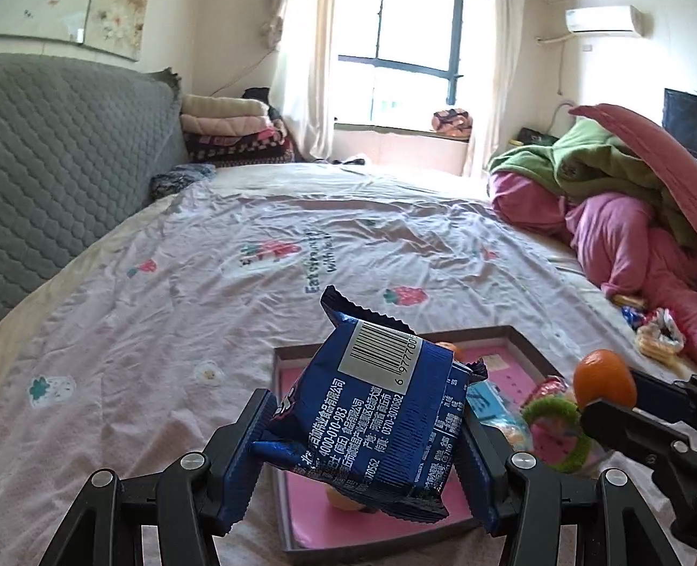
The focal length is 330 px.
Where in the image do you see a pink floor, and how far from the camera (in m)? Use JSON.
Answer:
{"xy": [346, 519], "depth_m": 0.203}

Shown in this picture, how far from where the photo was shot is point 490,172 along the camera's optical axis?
112.6 cm

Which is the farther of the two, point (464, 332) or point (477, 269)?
point (477, 269)

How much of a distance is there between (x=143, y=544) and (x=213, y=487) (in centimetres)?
20.9

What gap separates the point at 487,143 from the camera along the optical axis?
8.782ft

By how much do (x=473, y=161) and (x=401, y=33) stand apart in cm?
168.0

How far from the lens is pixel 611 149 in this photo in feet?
2.105

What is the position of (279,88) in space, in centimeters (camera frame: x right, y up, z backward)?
(-55.5, 154.6, -226.2)

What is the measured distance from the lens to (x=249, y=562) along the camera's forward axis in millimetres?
163

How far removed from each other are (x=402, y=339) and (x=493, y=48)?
3380 mm

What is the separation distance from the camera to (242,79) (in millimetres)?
2219

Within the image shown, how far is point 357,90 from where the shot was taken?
3085mm

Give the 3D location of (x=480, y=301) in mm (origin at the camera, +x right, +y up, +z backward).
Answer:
(216, -28, -515)

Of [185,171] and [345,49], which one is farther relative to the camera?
[345,49]

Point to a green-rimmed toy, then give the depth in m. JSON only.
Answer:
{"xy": [555, 427], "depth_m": 0.245}

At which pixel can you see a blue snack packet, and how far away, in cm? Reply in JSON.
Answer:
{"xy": [378, 414], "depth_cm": 8.9}

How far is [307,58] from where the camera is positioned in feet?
7.109

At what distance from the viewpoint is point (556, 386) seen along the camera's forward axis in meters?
0.260

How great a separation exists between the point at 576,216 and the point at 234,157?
5.519 ft
